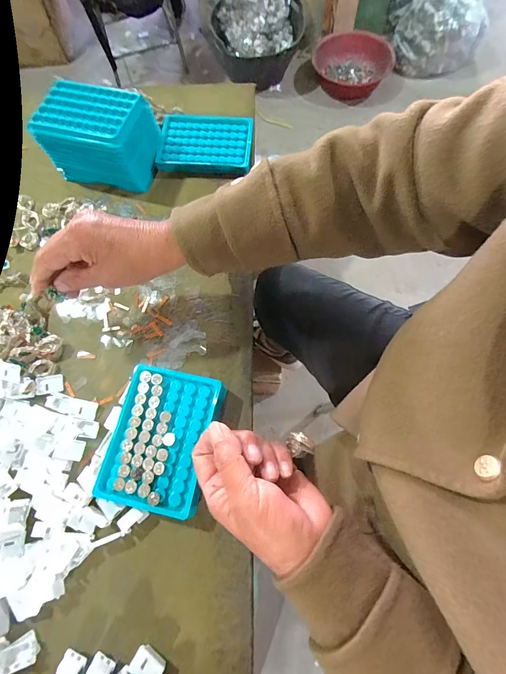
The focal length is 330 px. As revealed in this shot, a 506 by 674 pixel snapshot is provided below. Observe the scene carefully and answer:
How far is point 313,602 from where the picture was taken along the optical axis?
8.27 inches

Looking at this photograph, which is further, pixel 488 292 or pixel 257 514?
pixel 257 514

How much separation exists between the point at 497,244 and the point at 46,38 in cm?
218.9

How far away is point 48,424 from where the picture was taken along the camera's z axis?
1.148ft

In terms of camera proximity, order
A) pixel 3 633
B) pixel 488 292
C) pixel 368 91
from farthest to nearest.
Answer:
pixel 368 91
pixel 3 633
pixel 488 292

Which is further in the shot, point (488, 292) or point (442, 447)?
point (442, 447)

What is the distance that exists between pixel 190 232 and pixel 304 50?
75.76 inches

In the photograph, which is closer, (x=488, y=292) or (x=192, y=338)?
(x=488, y=292)

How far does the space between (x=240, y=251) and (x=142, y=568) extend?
0.312m

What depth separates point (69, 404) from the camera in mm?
363

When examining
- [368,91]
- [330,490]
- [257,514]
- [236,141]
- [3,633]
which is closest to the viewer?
[257,514]

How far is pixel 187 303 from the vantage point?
1.346 feet

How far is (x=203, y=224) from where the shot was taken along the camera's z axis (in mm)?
295

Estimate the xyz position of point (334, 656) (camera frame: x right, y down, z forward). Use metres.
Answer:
(0.051, 0.201, 0.208)

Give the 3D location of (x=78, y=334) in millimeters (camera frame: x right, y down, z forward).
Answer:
(-210, -3, 397)

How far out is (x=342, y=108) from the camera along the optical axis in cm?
156.5

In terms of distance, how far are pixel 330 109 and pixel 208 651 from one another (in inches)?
75.85

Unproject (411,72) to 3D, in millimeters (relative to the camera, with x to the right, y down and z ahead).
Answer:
(753, -1260, 1573)

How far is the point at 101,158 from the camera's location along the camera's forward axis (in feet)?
1.387

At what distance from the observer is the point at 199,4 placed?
1.713 m

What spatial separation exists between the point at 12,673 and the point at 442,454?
0.384 m

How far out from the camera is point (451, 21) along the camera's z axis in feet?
4.523

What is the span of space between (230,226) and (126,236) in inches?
3.59
